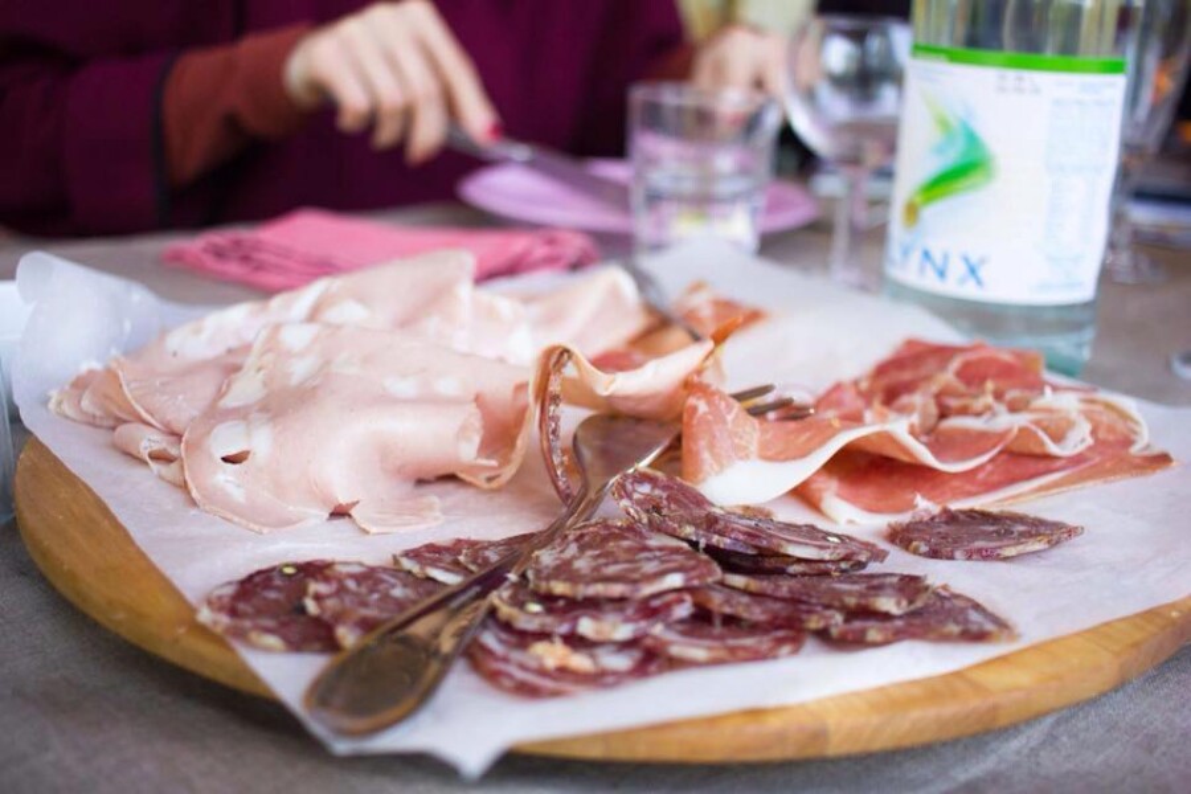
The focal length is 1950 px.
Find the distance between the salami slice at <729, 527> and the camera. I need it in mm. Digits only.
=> 636
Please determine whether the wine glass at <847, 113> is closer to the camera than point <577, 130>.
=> yes
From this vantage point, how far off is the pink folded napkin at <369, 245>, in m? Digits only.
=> 0.997
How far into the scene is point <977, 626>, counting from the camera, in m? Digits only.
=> 0.616
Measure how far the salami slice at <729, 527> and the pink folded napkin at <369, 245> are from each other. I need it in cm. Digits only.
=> 41.2
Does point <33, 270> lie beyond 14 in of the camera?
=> yes
